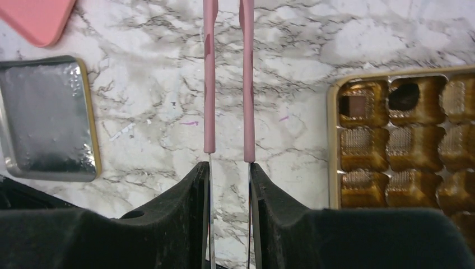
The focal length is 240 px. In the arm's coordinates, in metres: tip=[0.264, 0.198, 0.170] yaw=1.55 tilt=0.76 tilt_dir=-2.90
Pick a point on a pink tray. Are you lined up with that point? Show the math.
Pink tray: at (37, 17)
Spot straight below the gripper: (265, 132)
Gap right in the image: about -0.326 m
Gap up in the image: about 0.160 m
Image right, in the arm's axes = (cos(yaw), sin(yaw)) = (cos(1.55), sin(1.55)) = (0.021, 1.000)
Image up, in the arm's axes = (-sin(yaw), cos(yaw)) = (-1.000, 0.021)
Move = gap right * image right + gap up * image up = -0.326 * (0.021, 1.000) + 0.160 * (-1.000, 0.021) = (-0.167, -0.323) m
New position = tip + move = (0.264, 0.198) + (-0.167, -0.323) = (0.097, -0.125) m
Distance to move = sqrt((-0.167)^2 + (-0.323)^2) = 0.364 m
Lined up (within 0.02 m)? 0.364 >= 0.02, so no
